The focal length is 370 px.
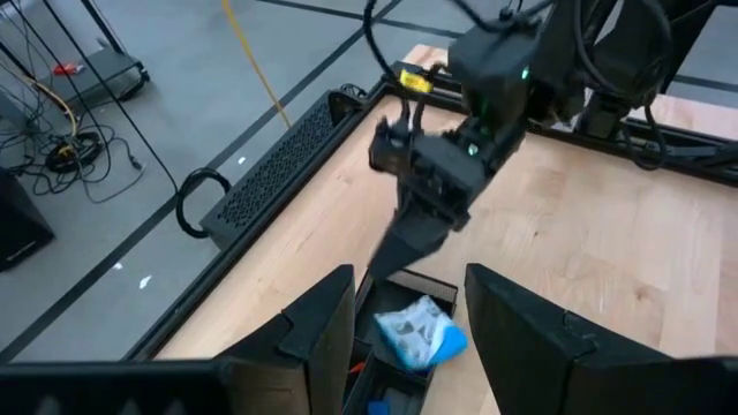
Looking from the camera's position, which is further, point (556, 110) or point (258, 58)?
point (258, 58)

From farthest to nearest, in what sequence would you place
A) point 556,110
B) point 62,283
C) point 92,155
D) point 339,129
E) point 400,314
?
1. point 92,155
2. point 62,283
3. point 339,129
4. point 400,314
5. point 556,110

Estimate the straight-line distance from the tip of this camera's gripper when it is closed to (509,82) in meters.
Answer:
0.215

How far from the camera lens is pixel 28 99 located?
91.06 inches

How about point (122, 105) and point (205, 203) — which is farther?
point (122, 105)

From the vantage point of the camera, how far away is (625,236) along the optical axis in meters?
0.473

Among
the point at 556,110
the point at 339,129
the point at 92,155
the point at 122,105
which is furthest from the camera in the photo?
the point at 122,105

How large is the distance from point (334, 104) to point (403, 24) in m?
2.274

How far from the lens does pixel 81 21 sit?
295.0 centimetres

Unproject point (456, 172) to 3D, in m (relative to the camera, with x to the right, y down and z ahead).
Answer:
(0.058, -0.027, 0.258)

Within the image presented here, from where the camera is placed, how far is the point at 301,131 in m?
1.086

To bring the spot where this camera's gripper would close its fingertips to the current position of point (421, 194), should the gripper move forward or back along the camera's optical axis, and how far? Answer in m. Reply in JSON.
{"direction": "forward", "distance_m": 0.180}

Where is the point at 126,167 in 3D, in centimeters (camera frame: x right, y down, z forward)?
(-131.4, -23.4, 197.9)

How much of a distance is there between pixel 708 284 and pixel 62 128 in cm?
291.3

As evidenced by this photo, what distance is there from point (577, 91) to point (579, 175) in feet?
0.837

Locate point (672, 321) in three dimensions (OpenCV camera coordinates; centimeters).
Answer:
(33.0, 12.0, 40.5)

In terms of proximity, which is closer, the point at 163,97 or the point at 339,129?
the point at 339,129

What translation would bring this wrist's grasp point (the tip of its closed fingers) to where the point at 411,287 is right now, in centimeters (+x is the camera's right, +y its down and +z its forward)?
(3.7, 7.4, 34.4)

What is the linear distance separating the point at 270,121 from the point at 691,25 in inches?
71.61

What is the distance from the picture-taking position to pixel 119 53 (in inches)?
97.74

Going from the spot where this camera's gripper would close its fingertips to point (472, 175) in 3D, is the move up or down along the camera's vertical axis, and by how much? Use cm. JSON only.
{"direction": "up", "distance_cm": 4.4}

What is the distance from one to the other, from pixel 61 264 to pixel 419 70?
1.796 meters

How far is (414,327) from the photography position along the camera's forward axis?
406 mm

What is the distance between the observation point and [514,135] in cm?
33.6

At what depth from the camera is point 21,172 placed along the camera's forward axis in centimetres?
204.5

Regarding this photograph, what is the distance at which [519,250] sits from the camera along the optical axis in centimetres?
47.7

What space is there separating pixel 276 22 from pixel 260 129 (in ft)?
4.213
